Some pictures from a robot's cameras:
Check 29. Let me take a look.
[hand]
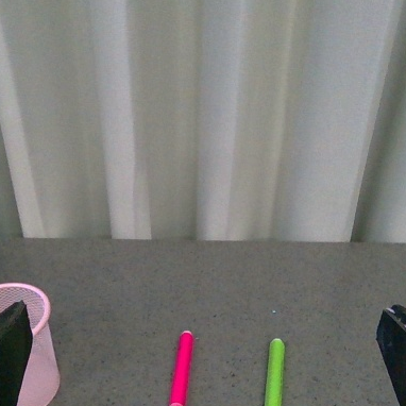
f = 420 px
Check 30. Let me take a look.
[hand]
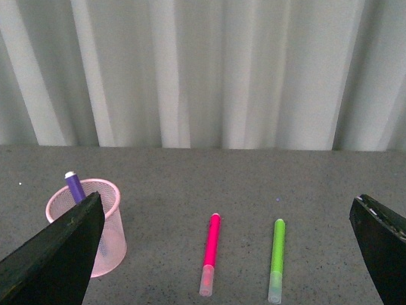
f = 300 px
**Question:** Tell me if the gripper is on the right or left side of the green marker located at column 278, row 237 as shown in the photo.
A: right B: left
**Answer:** B

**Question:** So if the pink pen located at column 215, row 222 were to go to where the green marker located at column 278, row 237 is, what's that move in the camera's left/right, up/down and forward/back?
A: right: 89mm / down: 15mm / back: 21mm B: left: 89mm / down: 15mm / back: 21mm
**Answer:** A

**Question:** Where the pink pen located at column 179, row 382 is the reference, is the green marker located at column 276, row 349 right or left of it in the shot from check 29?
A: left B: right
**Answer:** B

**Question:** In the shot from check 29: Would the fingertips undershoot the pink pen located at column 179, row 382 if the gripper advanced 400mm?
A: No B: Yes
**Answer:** A

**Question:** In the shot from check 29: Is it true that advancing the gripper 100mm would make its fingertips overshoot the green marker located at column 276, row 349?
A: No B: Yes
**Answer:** A

